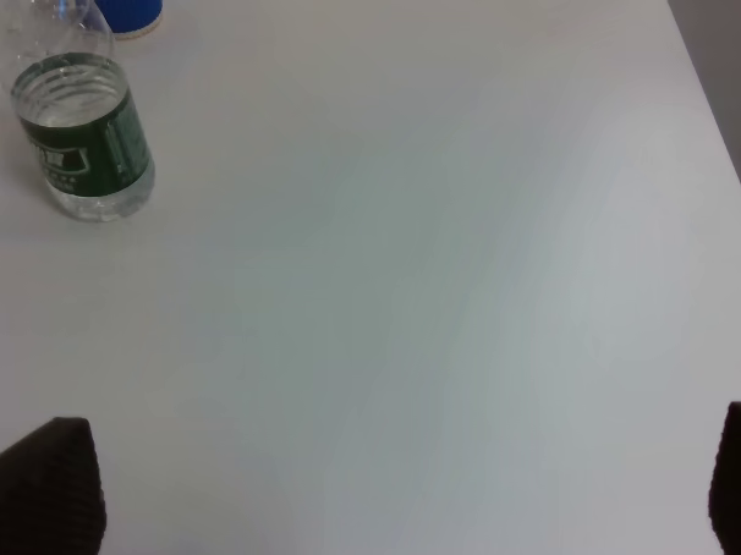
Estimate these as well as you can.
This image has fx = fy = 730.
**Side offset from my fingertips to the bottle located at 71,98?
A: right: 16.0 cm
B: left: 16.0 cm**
B: left: 16.0 cm

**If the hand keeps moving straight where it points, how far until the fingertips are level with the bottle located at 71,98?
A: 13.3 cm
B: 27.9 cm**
B: 27.9 cm

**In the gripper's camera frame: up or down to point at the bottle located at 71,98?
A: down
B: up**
B: up

